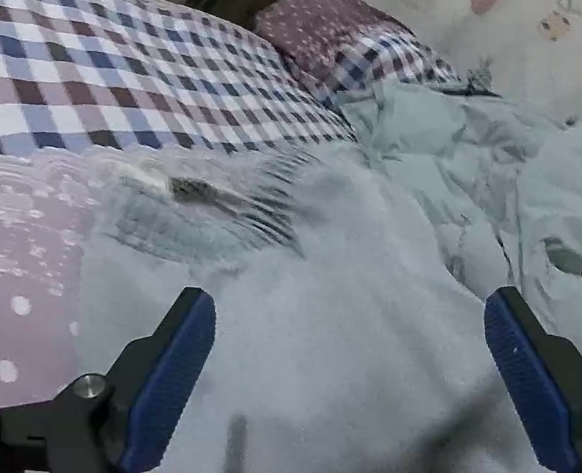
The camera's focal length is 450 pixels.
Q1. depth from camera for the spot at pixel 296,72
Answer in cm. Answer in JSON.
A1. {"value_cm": 81.9}

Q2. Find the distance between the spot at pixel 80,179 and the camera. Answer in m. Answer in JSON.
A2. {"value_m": 0.249}

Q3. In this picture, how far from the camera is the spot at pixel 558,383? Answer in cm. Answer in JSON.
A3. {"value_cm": 7.2}

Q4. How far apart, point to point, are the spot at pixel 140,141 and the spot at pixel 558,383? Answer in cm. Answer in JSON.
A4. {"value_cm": 31.4}

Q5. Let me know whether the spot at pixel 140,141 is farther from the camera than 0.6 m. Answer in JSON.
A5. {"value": false}

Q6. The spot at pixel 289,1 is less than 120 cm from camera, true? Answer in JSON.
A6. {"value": true}

